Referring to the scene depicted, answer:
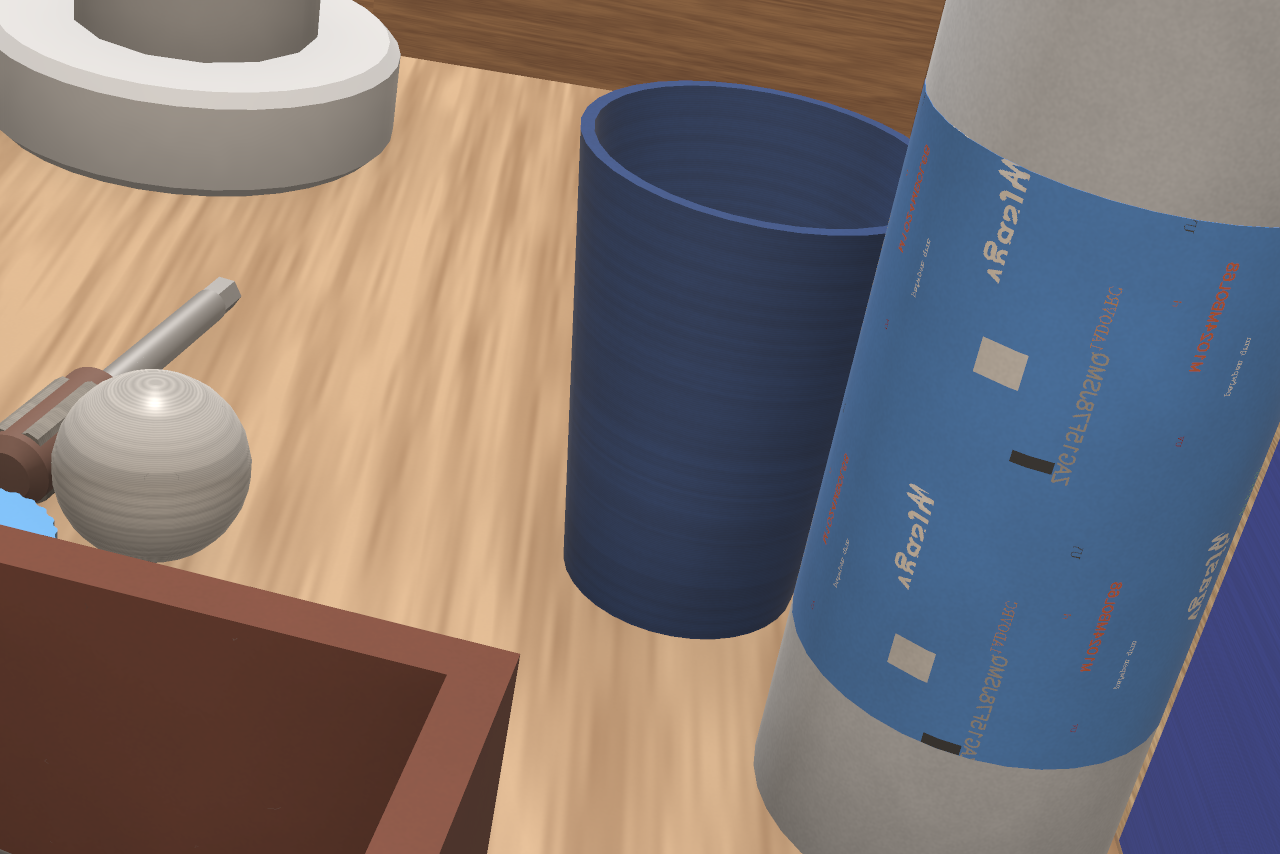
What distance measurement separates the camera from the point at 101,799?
300mm

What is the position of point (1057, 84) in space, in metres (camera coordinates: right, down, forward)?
(0.063, -0.052, 0.277)

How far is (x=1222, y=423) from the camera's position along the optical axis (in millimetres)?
301

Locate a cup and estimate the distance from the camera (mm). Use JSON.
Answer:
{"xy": [713, 342], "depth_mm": 370}

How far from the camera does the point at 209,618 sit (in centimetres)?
27.7

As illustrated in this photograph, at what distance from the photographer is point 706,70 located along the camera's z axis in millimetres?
1265

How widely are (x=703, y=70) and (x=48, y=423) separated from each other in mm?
901

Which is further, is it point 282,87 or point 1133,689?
point 282,87

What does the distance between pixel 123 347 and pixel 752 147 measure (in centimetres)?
18.1

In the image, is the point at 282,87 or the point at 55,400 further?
the point at 282,87

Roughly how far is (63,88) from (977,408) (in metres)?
0.357

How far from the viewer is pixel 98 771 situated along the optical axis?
0.974ft

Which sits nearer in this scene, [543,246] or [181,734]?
[181,734]

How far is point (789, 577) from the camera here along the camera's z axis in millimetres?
421

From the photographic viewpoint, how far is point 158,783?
29.6 cm

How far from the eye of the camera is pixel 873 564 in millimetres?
330

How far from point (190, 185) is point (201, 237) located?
2.7 centimetres

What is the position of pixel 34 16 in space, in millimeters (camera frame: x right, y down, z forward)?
(-195, -132, 588)
